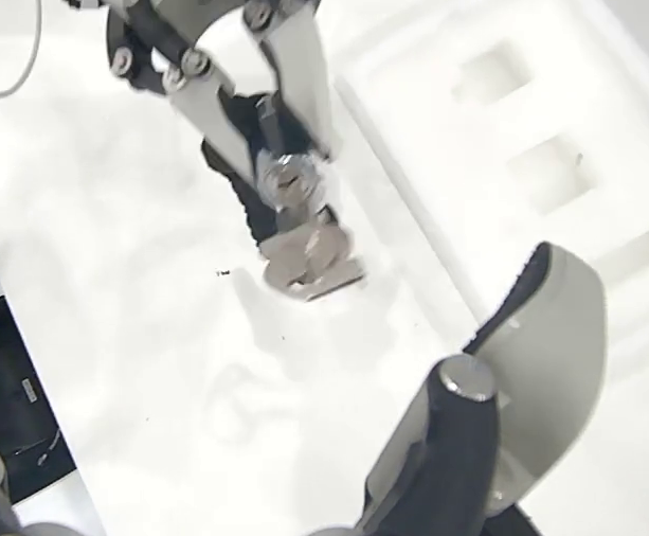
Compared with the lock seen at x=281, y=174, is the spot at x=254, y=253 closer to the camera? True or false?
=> false
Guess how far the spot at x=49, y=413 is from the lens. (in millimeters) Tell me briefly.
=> The spot at x=49, y=413 lies at roughly 794 mm from the camera.
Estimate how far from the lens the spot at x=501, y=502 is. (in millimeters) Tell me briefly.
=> The range from the camera to the spot at x=501, y=502 is 87 mm.
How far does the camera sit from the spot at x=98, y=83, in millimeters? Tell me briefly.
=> The spot at x=98, y=83 has a depth from the camera of 467 mm.
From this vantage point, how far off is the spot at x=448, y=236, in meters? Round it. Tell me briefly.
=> Looking through the camera, the spot at x=448, y=236 is about 0.43 m away.
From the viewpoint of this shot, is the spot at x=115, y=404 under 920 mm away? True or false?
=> true
